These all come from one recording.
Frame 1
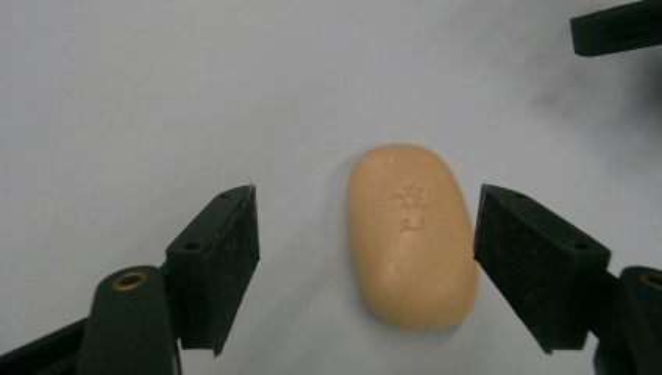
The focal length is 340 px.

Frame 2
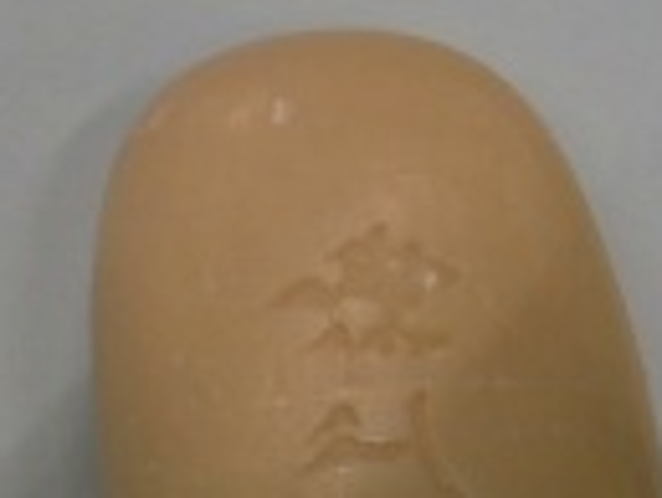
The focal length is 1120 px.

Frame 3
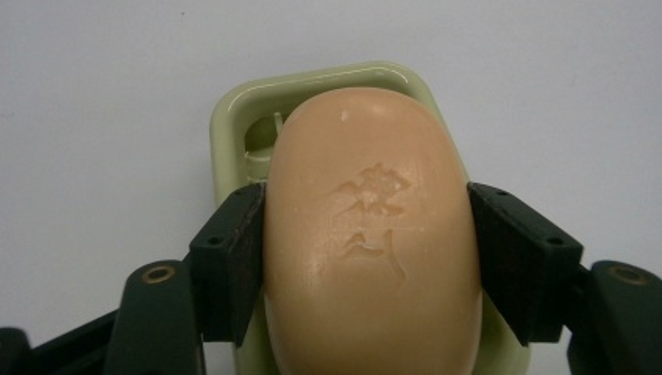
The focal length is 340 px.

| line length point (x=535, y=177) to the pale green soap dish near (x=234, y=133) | 13 cm |
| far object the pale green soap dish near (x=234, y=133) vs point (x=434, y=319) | the pale green soap dish near (x=234, y=133) |
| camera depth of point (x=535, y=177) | 15 cm |
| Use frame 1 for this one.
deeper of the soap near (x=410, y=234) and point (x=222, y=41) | point (x=222, y=41) |
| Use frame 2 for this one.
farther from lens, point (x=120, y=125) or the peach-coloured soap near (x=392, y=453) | point (x=120, y=125) |
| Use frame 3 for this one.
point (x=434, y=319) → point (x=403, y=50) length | 15 cm |
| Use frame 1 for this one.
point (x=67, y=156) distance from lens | 19 cm |
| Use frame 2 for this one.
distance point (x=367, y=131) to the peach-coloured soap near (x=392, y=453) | 4 cm |
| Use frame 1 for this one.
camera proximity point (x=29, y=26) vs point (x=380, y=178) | point (x=380, y=178) |
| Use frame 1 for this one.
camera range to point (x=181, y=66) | 23 cm |
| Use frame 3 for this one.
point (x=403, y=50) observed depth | 18 cm |
